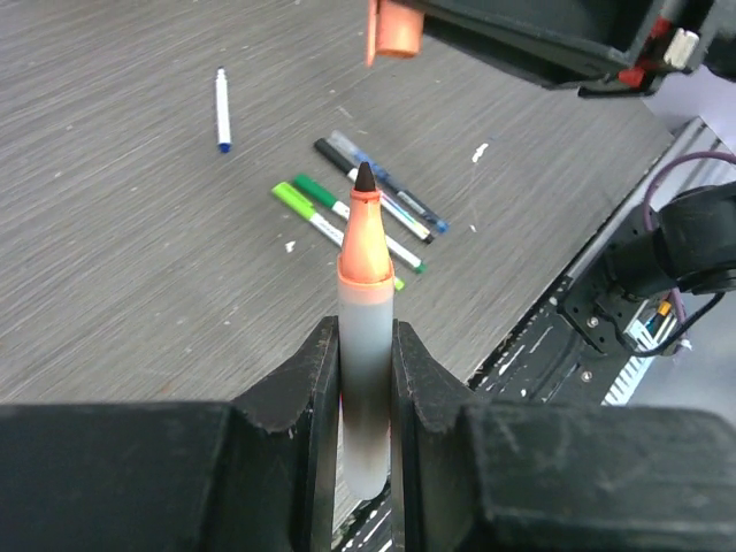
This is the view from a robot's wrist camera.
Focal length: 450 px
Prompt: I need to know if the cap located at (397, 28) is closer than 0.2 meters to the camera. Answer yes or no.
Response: Yes.

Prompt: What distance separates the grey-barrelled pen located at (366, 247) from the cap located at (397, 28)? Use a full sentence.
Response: The straight-line distance between the grey-barrelled pen located at (366, 247) and the cap located at (397, 28) is 0.083 meters.

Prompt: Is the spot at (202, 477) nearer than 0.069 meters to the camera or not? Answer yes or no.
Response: Yes.

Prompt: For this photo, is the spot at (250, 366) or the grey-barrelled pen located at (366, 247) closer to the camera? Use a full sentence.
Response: Out of the spot at (250, 366) and the grey-barrelled pen located at (366, 247), closest to the camera is the grey-barrelled pen located at (366, 247).

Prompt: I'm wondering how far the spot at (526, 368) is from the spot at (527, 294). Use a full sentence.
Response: The Euclidean distance from the spot at (527, 294) to the spot at (526, 368) measures 0.074 meters.

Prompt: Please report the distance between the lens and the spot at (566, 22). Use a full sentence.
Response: The range from the camera to the spot at (566, 22) is 0.135 meters.

